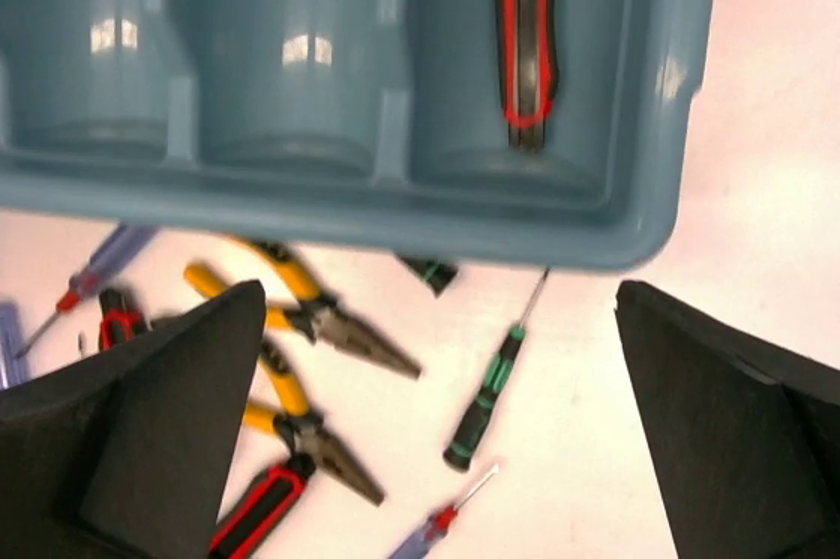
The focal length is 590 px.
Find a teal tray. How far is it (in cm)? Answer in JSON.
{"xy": [233, 35], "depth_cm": 34.3}
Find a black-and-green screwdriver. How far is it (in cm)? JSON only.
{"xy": [476, 420], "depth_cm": 36.2}
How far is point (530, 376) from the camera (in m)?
0.366
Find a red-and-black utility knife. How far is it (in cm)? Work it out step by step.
Location: (273, 492)
Endpoints: (244, 494), (278, 523)
Size in the image = sqrt((278 - 244)**2 + (523 - 494)**2) = 45 px
True size ~ 3.0 cm
Distance from the camera = focal length * true size / size in the image = 590 * 3.0 / 45 = 39.3 cm
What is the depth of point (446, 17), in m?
0.327
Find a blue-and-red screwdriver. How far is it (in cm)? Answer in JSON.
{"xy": [123, 245], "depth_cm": 38.2}
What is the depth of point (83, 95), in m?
0.366
